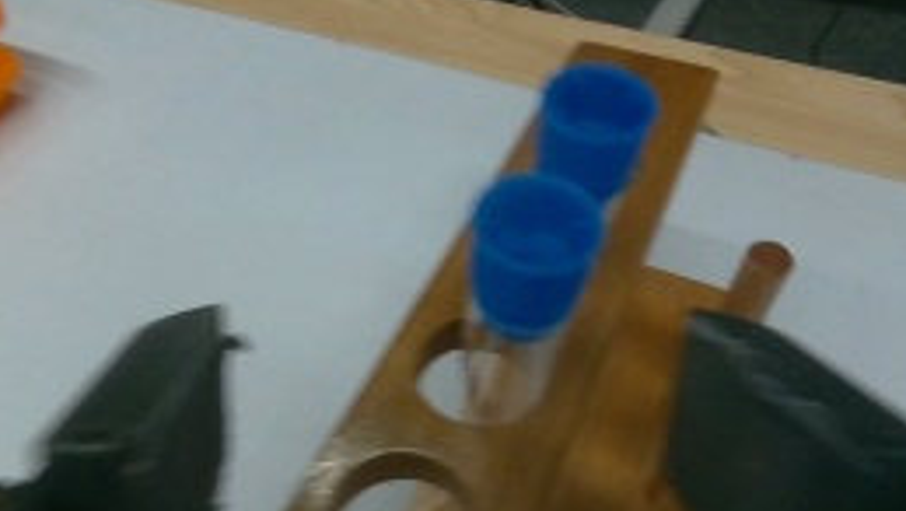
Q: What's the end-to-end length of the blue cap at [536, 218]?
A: 2.1 centimetres.
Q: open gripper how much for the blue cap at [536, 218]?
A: 1.4 centimetres.
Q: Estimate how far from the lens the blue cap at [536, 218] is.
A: 9.6 centimetres.
